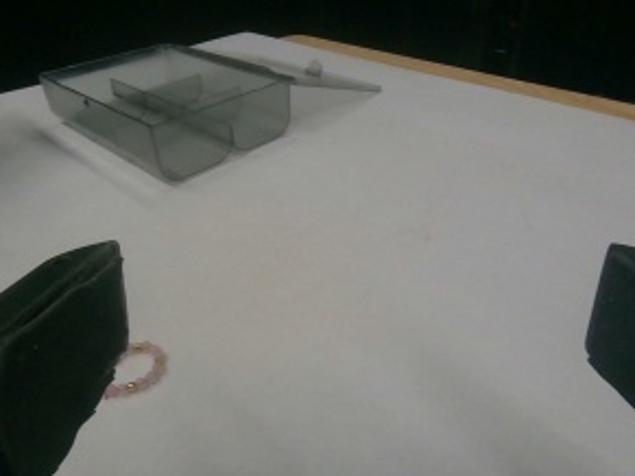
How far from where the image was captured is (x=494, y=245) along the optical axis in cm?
25.9

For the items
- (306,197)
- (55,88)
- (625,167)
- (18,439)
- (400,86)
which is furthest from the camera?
(400,86)

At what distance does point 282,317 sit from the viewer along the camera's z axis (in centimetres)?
21.9

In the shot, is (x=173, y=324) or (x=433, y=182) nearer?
(x=173, y=324)

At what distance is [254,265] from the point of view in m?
0.250

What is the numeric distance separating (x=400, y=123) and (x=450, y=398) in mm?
267

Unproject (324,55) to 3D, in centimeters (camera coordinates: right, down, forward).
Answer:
(0.8, -22.0, 57.0)

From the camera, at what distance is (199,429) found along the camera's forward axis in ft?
0.569

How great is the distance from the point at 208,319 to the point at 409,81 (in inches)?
14.13

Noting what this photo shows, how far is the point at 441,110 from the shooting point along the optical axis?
1.375 ft

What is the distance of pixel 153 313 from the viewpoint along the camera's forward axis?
22.3 centimetres

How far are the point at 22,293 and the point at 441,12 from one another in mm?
1758

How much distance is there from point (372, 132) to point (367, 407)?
253 mm

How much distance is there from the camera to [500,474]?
0.158 m

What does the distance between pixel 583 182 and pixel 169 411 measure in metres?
0.284

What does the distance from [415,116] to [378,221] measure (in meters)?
0.167

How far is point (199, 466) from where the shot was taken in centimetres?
16.2

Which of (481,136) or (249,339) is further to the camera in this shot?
(481,136)

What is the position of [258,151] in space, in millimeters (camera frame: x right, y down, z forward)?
(-45, -66, 359)

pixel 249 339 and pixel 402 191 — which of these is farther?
pixel 402 191

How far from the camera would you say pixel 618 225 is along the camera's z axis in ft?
0.890

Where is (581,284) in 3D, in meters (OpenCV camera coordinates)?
(0.128, 0.023, 0.232)

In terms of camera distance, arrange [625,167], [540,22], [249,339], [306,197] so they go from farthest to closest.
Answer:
1. [540,22]
2. [625,167]
3. [306,197]
4. [249,339]
